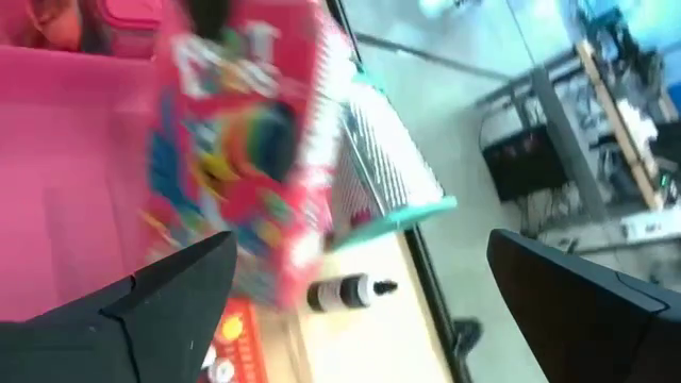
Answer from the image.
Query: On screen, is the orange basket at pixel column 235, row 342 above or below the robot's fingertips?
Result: Below
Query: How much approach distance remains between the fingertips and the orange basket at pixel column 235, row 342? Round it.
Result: About 0.12 meters
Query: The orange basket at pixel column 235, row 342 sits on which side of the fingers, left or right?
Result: Left
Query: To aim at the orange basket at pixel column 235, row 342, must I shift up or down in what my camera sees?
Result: Down
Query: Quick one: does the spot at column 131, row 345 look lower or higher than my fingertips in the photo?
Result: Lower
